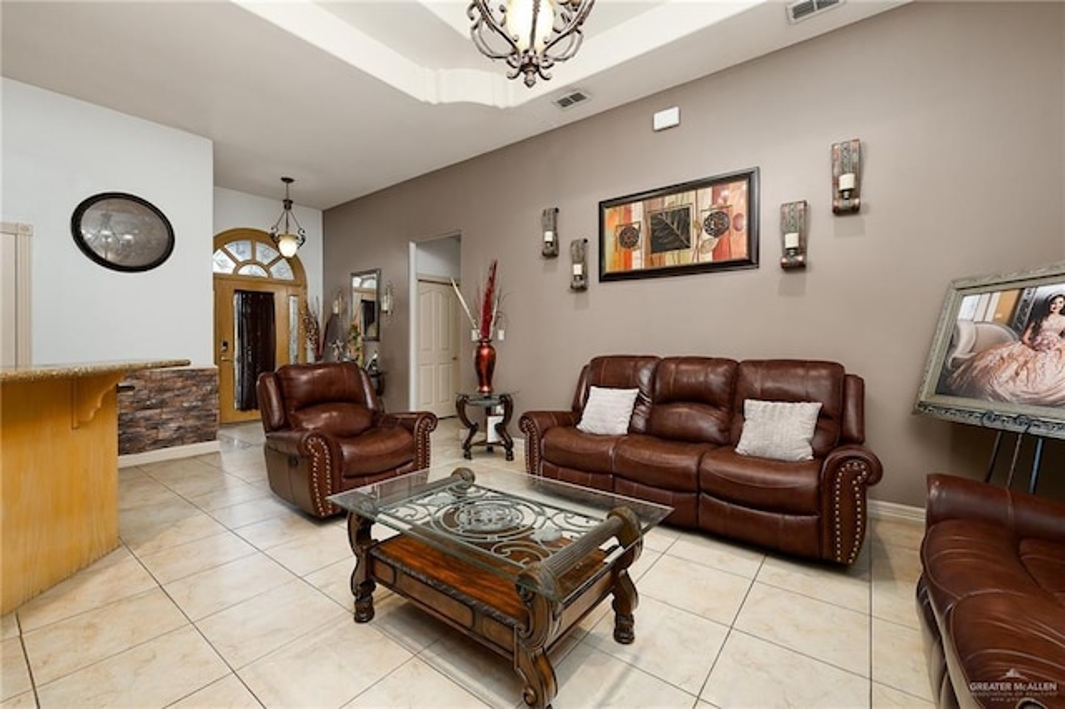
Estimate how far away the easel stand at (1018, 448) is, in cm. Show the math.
Opposite edges: (1021, 433), (1009, 486)
Actual size ≈ 24.2 cm
Size in pixels = √((1021 − 1009)² + (486 − 433)²) = 54 px
Focal length ≈ 450 px
Distance = focal length × actual size / size in pixels = 450 × 24.2 / 54 = 201.7 cm
